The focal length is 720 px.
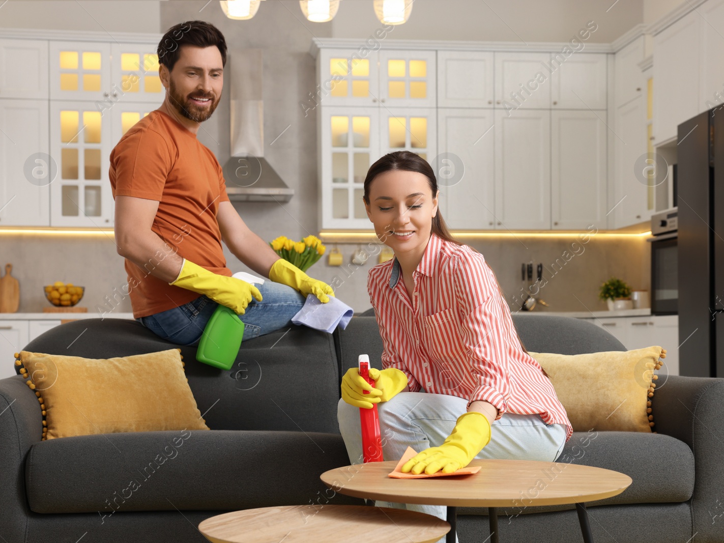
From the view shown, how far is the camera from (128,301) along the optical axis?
5.04 meters

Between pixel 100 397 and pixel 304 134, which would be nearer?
pixel 100 397

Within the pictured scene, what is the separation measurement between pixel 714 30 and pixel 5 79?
4.46 metres

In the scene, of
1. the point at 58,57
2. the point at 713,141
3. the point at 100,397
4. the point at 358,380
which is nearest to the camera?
the point at 358,380

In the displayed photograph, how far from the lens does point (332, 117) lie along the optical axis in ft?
17.0

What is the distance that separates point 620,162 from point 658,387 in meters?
3.53

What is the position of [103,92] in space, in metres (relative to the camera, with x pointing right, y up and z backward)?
(-1.81, 1.25, -4.98)

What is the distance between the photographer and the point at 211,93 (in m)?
2.26

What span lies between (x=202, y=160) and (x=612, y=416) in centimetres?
149

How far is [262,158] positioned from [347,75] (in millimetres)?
863

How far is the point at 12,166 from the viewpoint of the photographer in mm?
4846

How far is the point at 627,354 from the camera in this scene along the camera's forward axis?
2.15m

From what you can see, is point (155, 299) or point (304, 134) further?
point (304, 134)

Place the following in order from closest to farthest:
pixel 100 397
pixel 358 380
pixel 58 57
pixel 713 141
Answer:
pixel 358 380 → pixel 100 397 → pixel 713 141 → pixel 58 57

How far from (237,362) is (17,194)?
3.35 meters

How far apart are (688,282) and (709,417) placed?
2.12m

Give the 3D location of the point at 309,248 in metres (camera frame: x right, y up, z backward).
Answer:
(-0.24, 0.11, -3.25)

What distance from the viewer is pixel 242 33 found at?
5.44 meters

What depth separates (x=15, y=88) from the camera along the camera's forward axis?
487 cm

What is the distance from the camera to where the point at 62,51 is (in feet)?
16.3

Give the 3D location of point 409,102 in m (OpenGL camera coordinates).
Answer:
(0.34, 1.23, -5.24)

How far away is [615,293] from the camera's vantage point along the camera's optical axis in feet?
17.0

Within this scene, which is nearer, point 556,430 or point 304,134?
point 556,430
